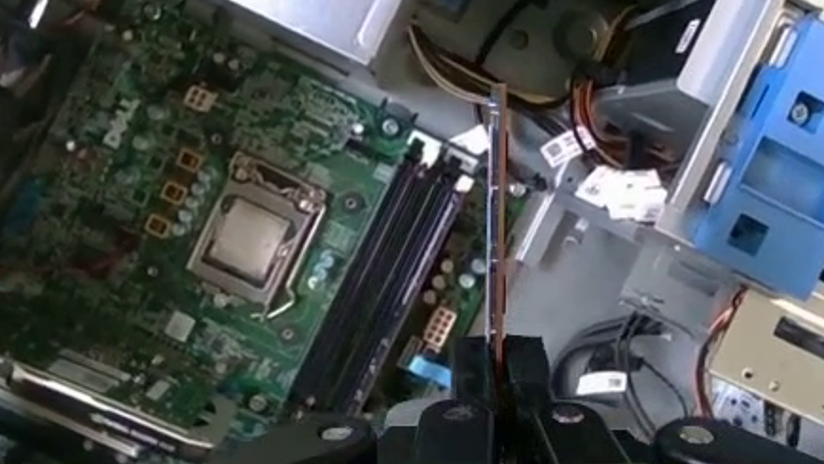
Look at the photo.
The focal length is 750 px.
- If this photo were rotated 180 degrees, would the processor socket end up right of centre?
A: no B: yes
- B
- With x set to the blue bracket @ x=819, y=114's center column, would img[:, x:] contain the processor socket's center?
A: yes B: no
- B
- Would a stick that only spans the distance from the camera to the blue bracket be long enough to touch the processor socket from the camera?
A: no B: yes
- A
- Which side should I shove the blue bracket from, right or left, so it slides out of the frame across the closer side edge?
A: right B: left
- B
